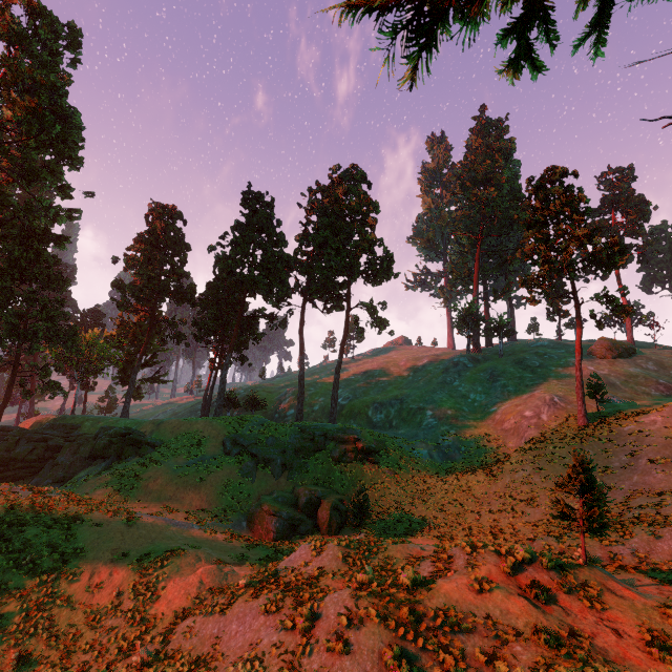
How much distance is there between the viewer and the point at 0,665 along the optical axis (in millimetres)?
13305

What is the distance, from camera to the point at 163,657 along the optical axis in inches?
474

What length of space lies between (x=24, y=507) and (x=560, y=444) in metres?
36.9

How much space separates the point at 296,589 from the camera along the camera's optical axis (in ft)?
41.9

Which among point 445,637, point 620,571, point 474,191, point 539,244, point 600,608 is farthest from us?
point 474,191

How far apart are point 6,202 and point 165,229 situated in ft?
51.8

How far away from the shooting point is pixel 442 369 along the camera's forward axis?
53.8 metres

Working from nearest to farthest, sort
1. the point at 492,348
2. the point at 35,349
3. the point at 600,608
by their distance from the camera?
the point at 600,608 < the point at 35,349 < the point at 492,348

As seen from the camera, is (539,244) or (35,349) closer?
(539,244)

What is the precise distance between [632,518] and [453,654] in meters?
15.5

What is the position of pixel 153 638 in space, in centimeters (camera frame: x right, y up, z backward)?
(-721, -1198, -1329)

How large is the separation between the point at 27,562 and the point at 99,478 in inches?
502

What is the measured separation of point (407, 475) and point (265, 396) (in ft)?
114

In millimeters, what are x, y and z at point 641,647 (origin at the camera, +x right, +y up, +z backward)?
(7411, -7565, -8164)

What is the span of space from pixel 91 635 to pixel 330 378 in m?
48.8

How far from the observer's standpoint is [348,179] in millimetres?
46656

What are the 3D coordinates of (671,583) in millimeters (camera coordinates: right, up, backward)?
(12106, -8923, -12125)

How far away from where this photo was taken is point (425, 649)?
8516 millimetres

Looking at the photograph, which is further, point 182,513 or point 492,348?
point 492,348

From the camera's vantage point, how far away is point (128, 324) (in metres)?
58.1

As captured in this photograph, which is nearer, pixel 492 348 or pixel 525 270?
pixel 492 348

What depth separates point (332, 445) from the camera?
31.8 meters

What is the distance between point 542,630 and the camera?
848cm
